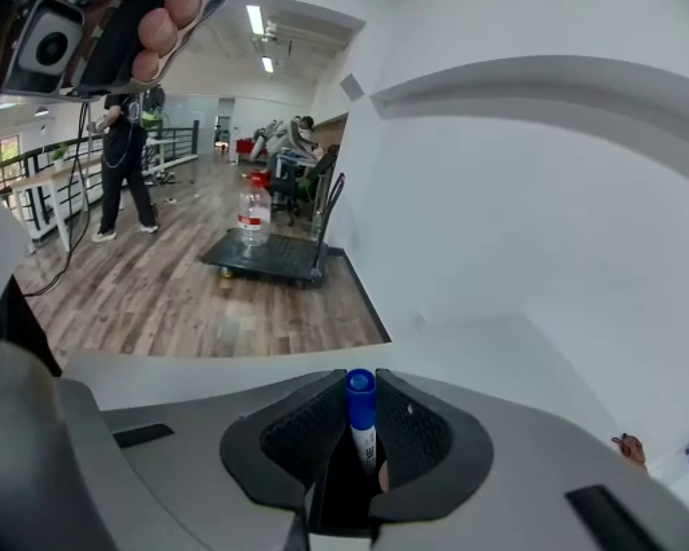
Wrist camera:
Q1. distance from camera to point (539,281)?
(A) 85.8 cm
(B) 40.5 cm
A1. B

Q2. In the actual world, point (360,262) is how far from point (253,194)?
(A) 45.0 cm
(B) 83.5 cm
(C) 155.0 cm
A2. B

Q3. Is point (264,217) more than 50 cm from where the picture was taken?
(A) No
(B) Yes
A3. B

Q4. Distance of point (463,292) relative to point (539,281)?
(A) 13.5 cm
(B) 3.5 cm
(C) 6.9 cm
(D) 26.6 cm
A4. D

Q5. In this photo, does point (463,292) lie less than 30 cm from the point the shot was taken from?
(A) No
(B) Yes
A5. A

